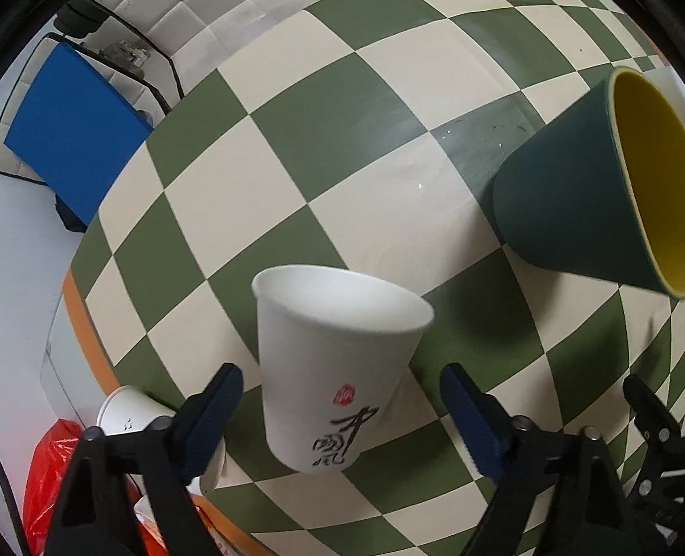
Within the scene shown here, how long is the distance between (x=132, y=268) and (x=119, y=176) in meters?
0.086

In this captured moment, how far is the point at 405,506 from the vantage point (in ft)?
0.524

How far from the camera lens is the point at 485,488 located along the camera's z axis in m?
0.148

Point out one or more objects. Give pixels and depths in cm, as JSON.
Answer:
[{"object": "red stamp", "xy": [344, 396], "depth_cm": 9.5}]

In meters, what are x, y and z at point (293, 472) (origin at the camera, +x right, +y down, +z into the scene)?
(-0.037, 0.147, 0.170)

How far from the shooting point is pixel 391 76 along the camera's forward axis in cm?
13.4

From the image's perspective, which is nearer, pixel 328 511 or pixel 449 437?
pixel 449 437

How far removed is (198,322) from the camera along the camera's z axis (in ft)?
0.551

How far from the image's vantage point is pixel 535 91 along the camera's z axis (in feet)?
0.387

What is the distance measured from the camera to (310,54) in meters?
0.139

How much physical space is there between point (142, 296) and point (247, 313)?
10.0 cm

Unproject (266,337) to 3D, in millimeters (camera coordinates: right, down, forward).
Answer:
(-29, 23, 101)

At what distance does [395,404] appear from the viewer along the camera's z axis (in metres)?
0.153

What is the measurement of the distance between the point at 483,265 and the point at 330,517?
23.2 cm

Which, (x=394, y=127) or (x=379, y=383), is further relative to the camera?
(x=394, y=127)

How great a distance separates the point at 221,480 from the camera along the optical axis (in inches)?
7.30

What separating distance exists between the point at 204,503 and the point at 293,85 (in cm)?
39.0
